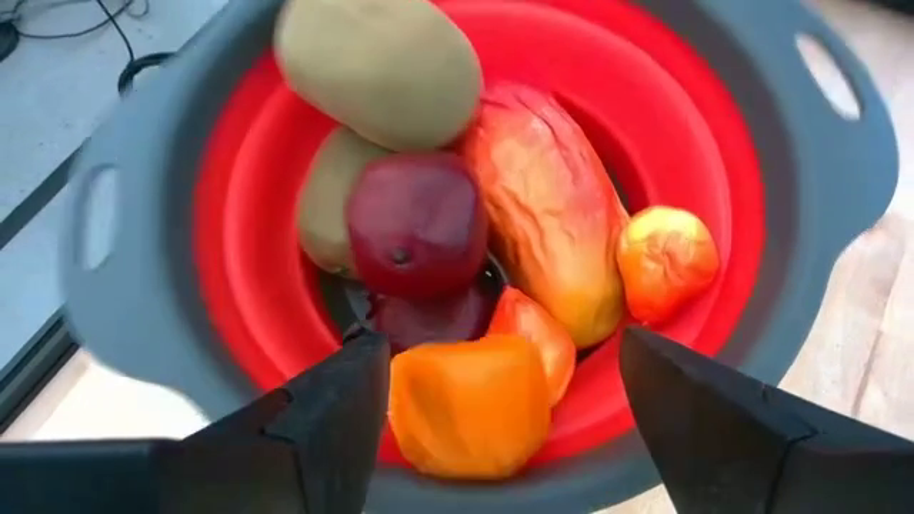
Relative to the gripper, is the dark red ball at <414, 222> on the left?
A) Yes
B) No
A) Yes
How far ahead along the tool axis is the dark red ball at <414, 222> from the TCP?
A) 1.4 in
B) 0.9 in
B) 0.9 in
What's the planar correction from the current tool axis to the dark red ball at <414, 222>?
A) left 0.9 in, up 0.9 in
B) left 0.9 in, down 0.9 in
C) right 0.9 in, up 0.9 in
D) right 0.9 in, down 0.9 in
A) left 0.9 in, up 0.9 in
